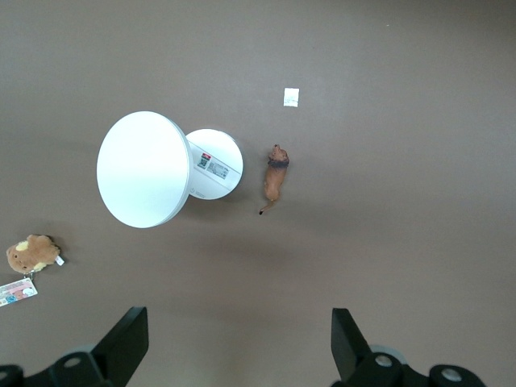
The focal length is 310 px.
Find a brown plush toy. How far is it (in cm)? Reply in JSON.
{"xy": [35, 253], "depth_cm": 55.3}
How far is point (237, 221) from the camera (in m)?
0.57
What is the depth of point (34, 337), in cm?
62.0
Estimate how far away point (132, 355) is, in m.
0.13
